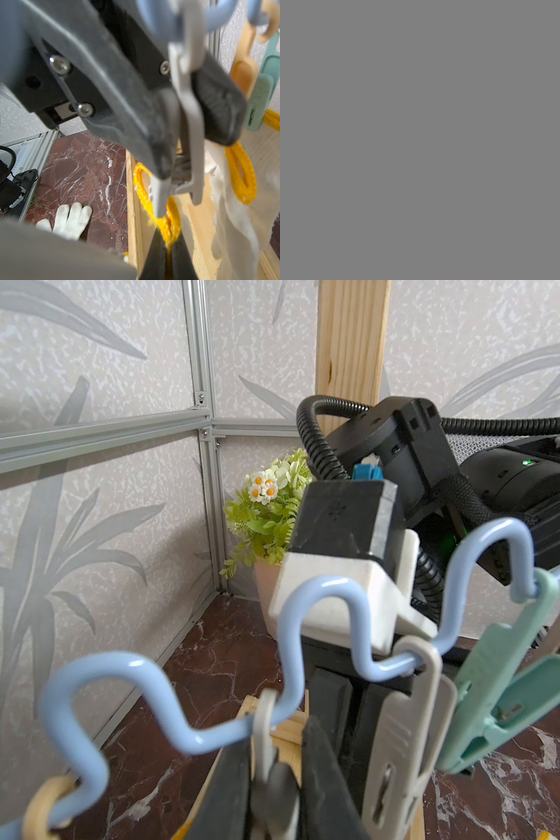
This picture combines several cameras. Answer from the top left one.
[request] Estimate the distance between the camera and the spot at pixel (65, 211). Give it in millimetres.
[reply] ~449 millimetres
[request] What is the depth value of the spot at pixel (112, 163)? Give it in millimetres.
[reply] ~530 millimetres
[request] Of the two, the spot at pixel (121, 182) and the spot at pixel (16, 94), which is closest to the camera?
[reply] the spot at pixel (16, 94)
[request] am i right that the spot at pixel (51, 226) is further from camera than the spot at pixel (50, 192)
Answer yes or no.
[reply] no
